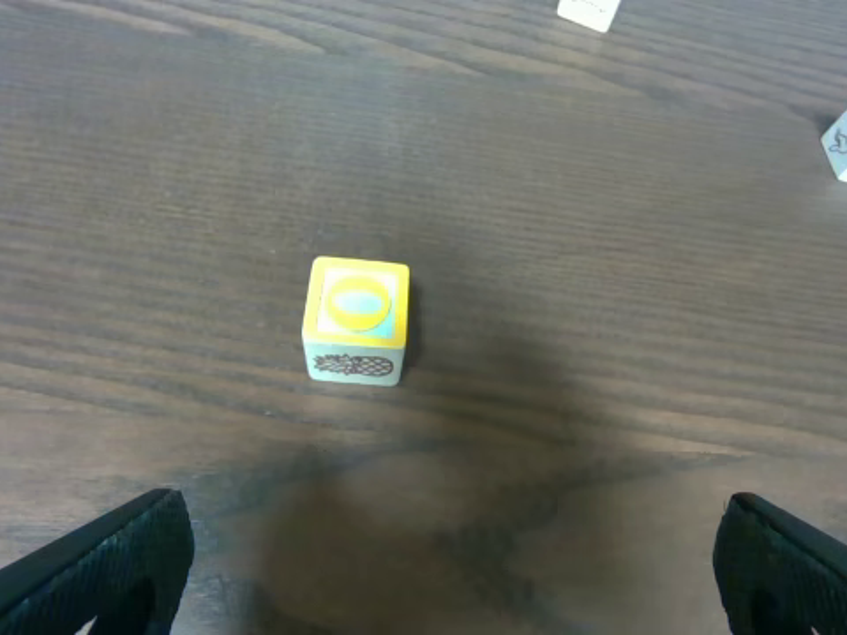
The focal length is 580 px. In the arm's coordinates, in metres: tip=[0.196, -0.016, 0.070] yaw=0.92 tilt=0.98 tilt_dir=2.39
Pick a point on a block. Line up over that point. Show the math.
Block: at (357, 311)
Spot straight below the gripper: (402, 573)
Gap right in the picture ≈ -0.019 m
Gap up in the picture ≈ 0.068 m
Picture right, in the arm's axes = (cos(yaw), sin(yaw)) = (cos(0.92), sin(0.92)) = (0.606, 0.796)
Picture up, in the arm's axes = (-sin(yaw), cos(yaw)) = (-0.796, 0.606)
Move = gap right * picture right + gap up * picture up = -0.019 * (0.606, 0.796) + 0.068 * (-0.796, 0.606) = (-0.066, 0.026) m
Target = tip + move = (0.196, -0.016) + (-0.066, 0.026) = (0.130, 0.010) m
Distance to move = sqrt((-0.066)^2 + 0.026^2) = 0.071 m
Lined up before the move (within 0.02 m)? 0.071 >= 0.02, so no
